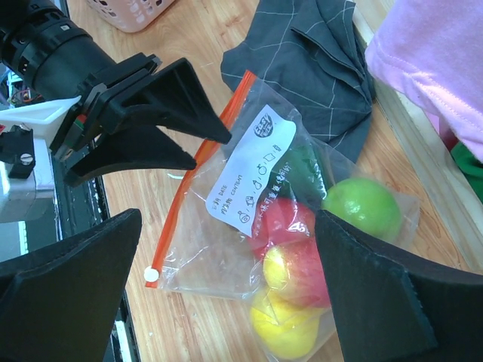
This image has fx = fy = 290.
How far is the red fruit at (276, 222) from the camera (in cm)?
29.0
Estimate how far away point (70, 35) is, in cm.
20.0
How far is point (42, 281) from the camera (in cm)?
7.6
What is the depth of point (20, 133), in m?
0.156
